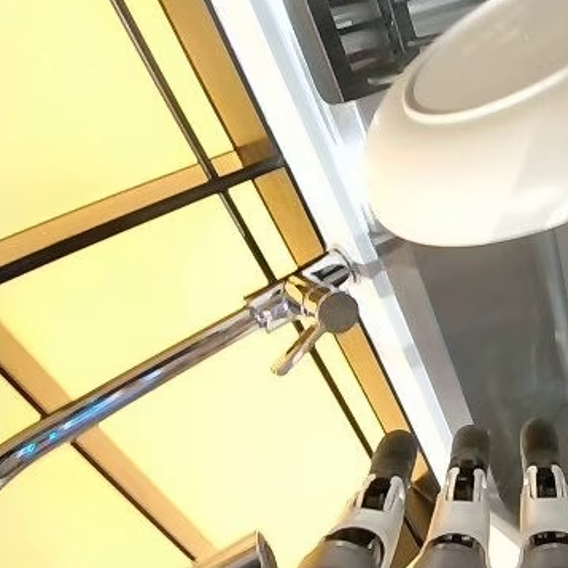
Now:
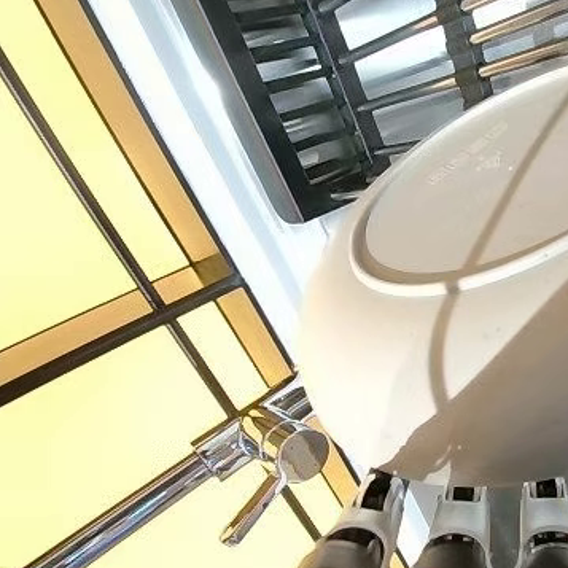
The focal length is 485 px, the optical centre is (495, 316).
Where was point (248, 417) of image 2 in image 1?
[289, 282]
